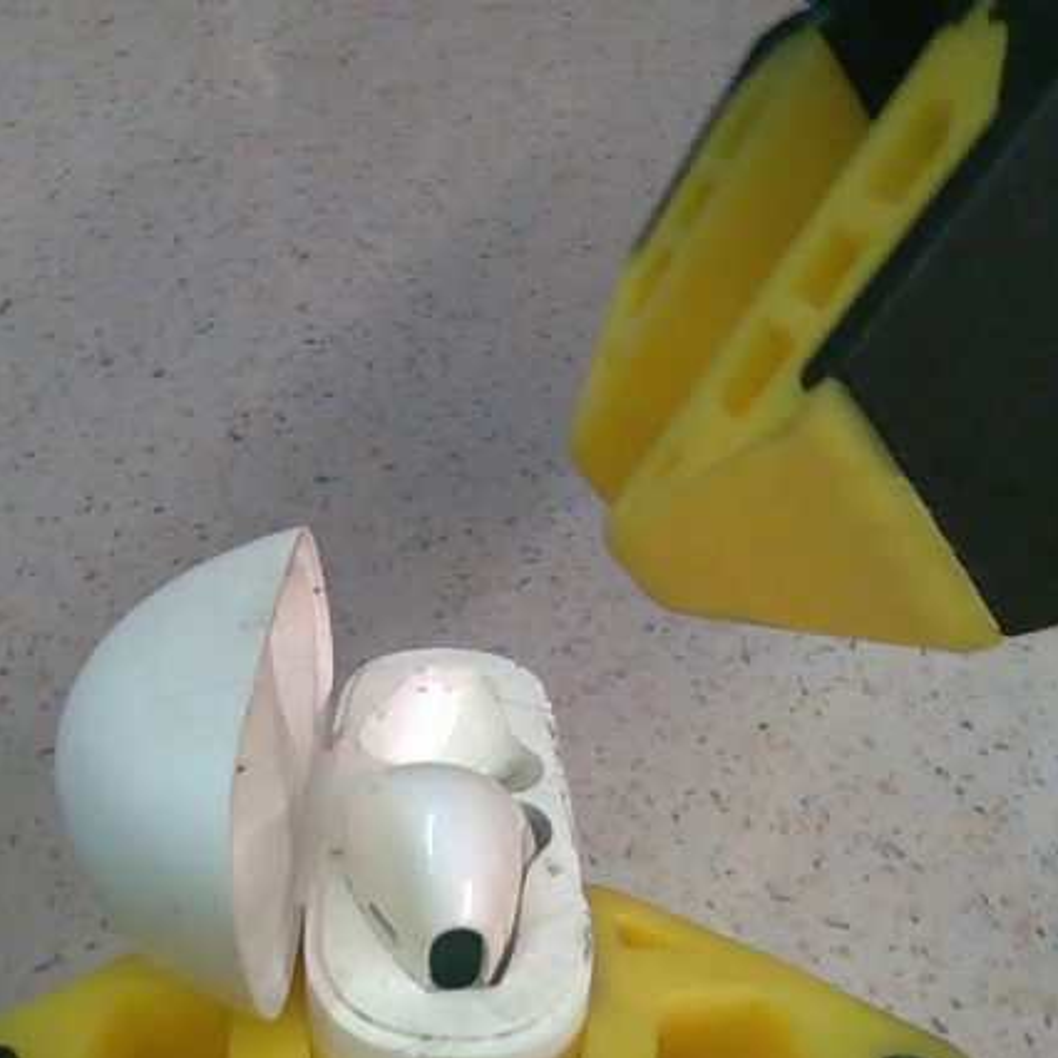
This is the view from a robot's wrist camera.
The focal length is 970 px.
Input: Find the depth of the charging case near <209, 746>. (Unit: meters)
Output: 0.061
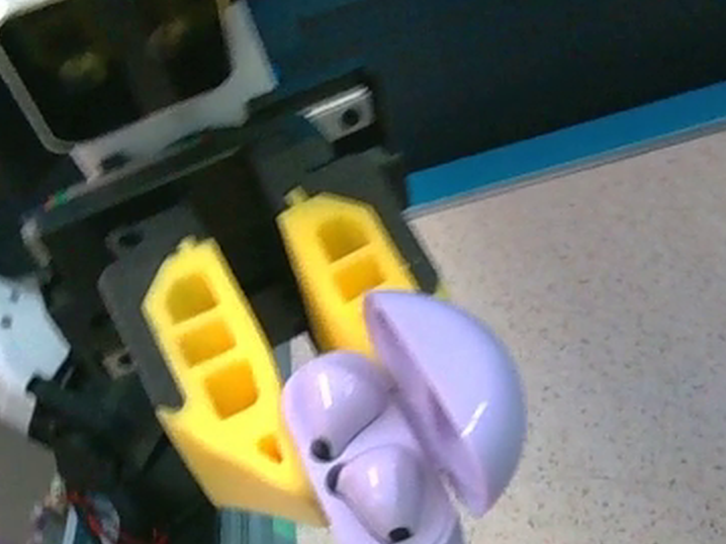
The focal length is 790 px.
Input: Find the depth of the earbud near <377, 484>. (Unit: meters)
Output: 0.129
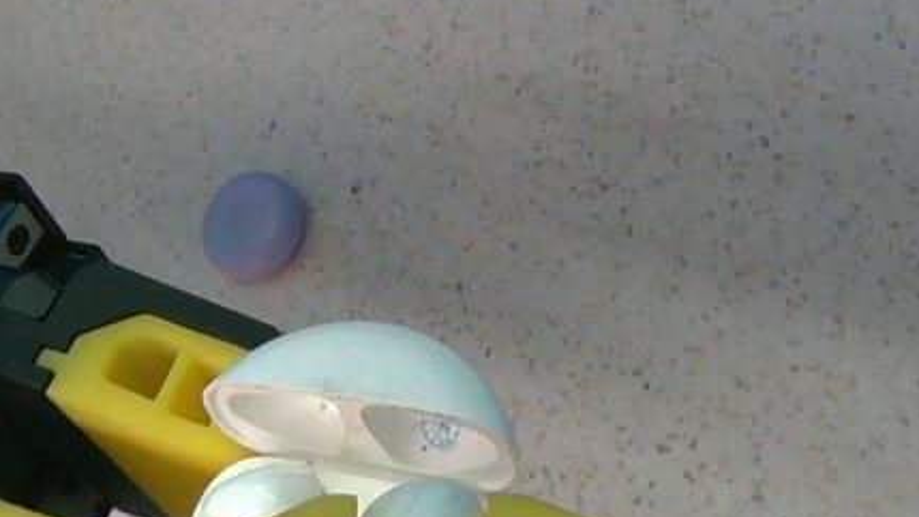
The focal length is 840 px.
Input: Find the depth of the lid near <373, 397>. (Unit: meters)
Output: 0.110
